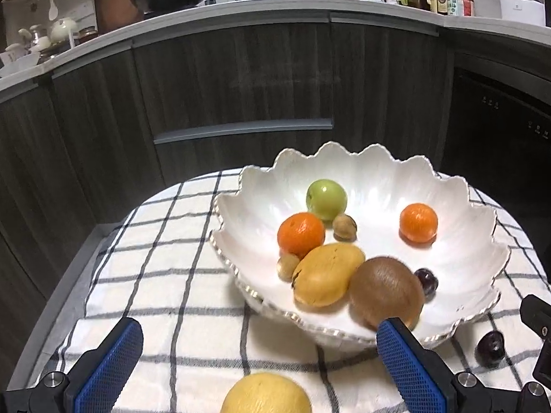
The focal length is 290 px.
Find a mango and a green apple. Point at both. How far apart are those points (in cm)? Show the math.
Mango: pixel (327, 274), depth ~ 22.3 cm
Green apple: pixel (326, 199), depth ~ 30.5 cm
Gap across the image ~ 7.3 cm
Depth gap = 30.5 - 22.3 = 8.2 cm
Distance = sqrt(gap across the image**2 + depth gap**2) = sqrt(7.3**2 + 8.2**2) = 11.0 cm
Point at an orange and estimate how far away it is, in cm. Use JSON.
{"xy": [300, 234], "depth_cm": 26.3}
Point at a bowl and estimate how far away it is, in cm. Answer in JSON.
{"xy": [263, 211], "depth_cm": 32.2}
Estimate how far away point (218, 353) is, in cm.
22.2
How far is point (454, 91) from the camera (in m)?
0.658
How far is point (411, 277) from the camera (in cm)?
19.9
